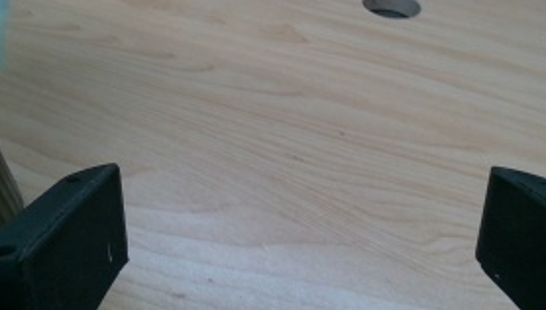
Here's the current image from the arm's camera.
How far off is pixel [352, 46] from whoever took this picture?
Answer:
That's 31.8 centimetres.
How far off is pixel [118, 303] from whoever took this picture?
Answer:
That's 17.6 centimetres.
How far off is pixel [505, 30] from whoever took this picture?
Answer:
That's 34.2 centimetres.
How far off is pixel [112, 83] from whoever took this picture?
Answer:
That's 27.6 centimetres.
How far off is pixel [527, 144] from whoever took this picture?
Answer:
That's 25.2 centimetres.
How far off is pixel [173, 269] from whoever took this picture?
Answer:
That's 18.7 centimetres.
